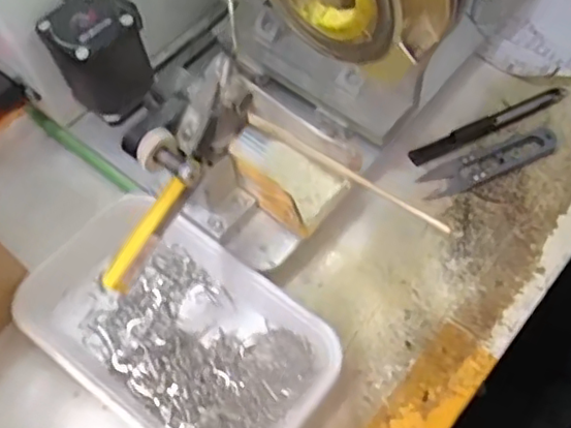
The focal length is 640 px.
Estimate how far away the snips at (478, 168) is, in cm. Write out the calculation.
Edges: (420, 182), (552, 130)
Physical span across the view ≈ 9.5 cm
Apparent span = √((552 − 420)² + (182 − 130)²) = 142 px
Depth = focal length × physical span ÷ apparent span = 640 × 9.5 ÷ 142 = 42.8 cm
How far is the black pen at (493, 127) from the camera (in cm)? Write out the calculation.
Edges: (410, 161), (564, 89)
Physical span across the view ≈ 11.7 cm
Apparent span = √((564 − 410)² + (161 − 89)²) = 170 px
Depth = focal length × physical span ÷ apparent span = 640 × 11.7 ÷ 170 = 44.0 cm
